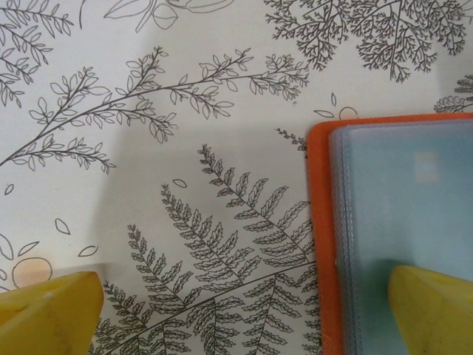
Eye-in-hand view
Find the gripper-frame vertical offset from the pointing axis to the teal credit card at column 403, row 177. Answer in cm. 3.0cm up
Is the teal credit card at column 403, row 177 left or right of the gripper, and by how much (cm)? 5.4cm to the right
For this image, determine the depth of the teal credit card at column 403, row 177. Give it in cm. 9.7cm
